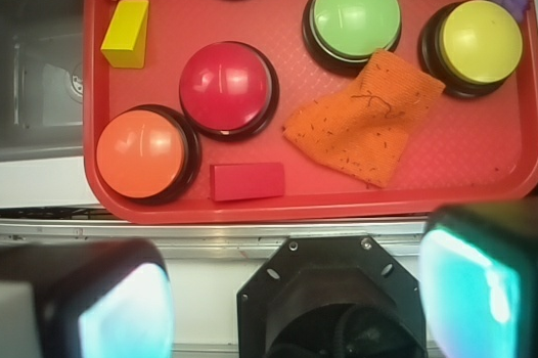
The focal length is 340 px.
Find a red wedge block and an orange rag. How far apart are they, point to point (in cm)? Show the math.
Red wedge block: at (249, 181), depth ≈ 28.9 cm
Orange rag: at (366, 118), depth ≈ 26.8 cm
Offset in the image plane ≈ 11.0 cm
Depth offset = 28.9 − 26.8 = 2.1 cm
Distance = √(offset in the image plane² + depth offset²) = √(11.0² + 2.1²) = 11.2 cm
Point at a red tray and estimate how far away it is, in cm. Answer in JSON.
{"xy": [520, 160], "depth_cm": 29.8}
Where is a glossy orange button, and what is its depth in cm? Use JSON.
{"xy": [141, 153], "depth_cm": 26.9}
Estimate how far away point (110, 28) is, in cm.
29.4
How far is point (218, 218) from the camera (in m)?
0.287
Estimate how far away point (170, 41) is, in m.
0.310
